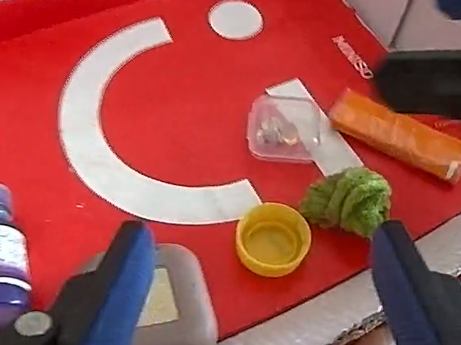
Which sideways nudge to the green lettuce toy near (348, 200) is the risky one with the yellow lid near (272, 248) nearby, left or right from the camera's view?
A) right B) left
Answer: B)
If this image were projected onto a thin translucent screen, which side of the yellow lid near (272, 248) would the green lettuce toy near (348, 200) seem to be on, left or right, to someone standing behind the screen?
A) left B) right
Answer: A)
